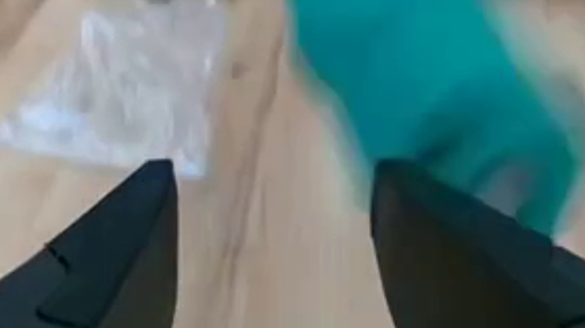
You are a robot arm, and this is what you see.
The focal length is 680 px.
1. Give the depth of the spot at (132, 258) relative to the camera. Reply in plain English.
Somewhere near 71 mm.
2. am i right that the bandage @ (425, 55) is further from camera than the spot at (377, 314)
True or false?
False
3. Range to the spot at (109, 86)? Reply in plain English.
That's 490 mm.
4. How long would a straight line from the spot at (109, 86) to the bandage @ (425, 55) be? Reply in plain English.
roughly 404 mm
